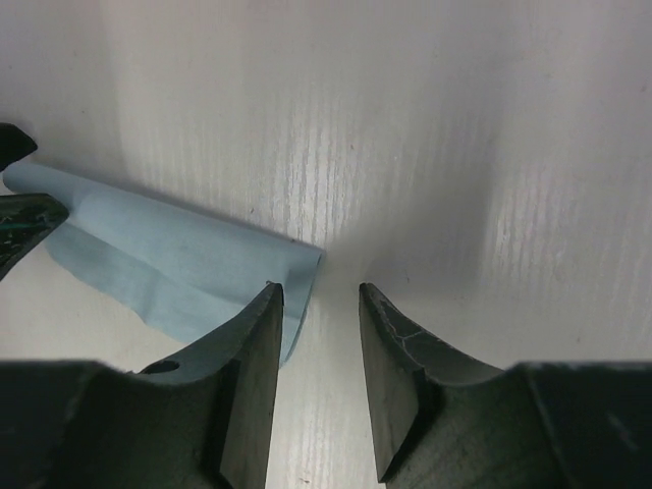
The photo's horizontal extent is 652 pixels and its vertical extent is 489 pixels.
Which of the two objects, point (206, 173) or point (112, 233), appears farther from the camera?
point (112, 233)

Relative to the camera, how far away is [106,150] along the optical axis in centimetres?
17.0

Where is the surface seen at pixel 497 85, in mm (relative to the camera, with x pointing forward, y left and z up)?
(120, -52, 49)

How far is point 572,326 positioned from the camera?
131mm

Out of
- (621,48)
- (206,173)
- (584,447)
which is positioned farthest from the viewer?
(206,173)

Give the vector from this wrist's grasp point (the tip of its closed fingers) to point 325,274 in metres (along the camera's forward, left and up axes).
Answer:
(0.004, -0.002, 0.006)

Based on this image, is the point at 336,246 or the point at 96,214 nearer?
the point at 336,246

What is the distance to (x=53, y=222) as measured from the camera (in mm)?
155

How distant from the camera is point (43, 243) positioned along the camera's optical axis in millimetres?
196

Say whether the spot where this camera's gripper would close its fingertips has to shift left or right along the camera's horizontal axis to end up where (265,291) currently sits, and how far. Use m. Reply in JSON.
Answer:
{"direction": "left", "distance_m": 0.018}

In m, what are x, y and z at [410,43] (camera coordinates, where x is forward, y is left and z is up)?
(0.124, -0.026, 0.064)

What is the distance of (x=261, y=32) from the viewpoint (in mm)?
137

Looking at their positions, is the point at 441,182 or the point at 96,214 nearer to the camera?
the point at 441,182

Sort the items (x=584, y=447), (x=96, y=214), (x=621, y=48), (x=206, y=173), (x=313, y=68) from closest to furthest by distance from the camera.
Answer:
(x=584, y=447), (x=621, y=48), (x=313, y=68), (x=206, y=173), (x=96, y=214)

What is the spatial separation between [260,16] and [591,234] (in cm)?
13.0

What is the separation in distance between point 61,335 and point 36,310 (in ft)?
0.064

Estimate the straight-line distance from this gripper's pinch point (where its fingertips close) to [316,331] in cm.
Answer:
2.2

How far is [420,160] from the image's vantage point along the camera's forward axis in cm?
13.2

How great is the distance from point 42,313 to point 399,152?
0.203m

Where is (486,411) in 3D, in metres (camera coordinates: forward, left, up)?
(0.044, -0.018, -0.019)

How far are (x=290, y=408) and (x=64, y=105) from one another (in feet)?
0.540

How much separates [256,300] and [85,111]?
0.389 feet

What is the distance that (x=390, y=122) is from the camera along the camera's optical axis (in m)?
0.132

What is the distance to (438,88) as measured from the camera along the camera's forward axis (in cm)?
12.5

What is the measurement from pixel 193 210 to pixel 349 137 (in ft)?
0.238

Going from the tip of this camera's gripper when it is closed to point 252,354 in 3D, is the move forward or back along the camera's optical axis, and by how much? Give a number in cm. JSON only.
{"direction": "back", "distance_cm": 6.2}

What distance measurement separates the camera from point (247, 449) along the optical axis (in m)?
0.082
